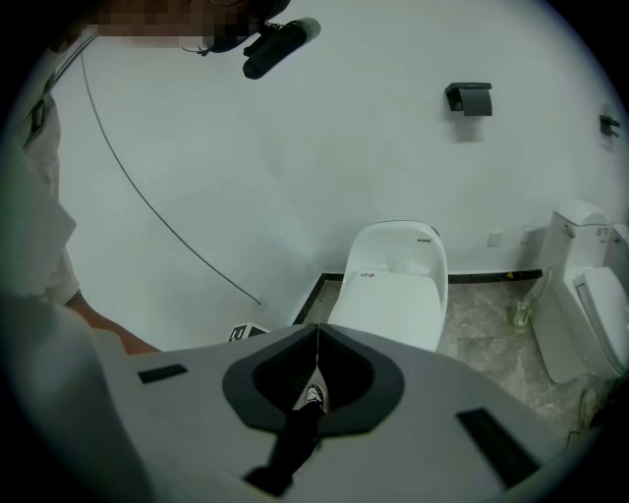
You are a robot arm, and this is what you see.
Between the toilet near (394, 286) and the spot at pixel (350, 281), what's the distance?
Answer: About 18.8 cm
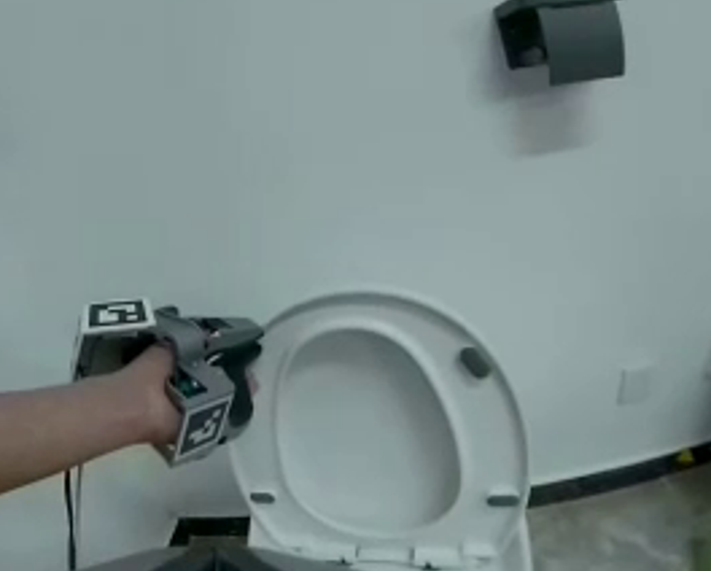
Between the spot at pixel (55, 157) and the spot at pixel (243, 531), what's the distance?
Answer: About 112.4 cm
